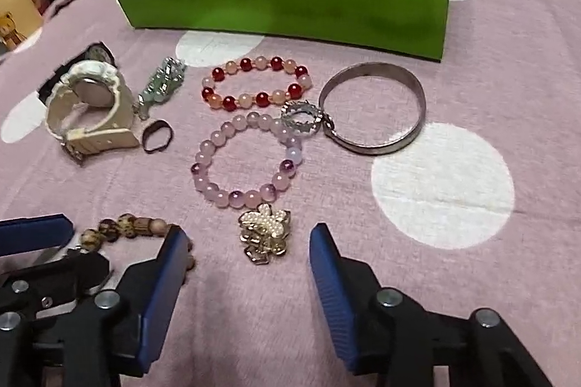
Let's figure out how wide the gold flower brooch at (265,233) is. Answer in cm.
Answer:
2.1 cm
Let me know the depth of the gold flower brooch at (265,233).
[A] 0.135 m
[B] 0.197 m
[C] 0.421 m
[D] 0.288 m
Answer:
A
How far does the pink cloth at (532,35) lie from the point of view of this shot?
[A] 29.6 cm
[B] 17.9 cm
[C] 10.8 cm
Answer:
B
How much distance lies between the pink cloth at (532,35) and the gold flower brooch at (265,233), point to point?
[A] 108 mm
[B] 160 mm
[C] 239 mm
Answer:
C
